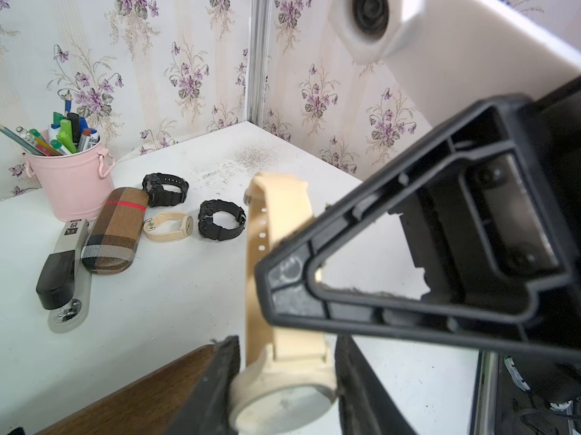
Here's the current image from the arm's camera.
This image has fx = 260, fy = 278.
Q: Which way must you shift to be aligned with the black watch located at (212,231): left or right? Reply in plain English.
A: The black watch located at (212,231) is positioned to the gripper's left.
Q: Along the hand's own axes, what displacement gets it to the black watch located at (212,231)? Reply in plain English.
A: Measured from the fingertips in the gripper's frame, the black watch located at (212,231) lies 122 millimeters to the left, 142 millimeters down and 289 millimeters forward.
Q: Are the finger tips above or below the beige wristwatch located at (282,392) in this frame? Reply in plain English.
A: In the frame, the finger tips are above the beige wristwatch located at (282,392).
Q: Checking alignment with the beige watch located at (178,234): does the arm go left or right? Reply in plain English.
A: In this image, the beige watch located at (178,234) sits on the gripper's left.
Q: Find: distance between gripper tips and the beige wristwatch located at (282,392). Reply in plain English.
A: Measured at the fingertips, my distance to the beige wristwatch located at (282,392) is 27 millimeters.
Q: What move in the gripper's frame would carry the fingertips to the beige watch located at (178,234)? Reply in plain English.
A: In the end effector's own frame, reaching the beige watch located at (178,234) takes a move of 175 millimeters to the left, 146 millimeters down and 285 millimeters forward.
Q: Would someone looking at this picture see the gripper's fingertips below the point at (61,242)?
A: Yes.
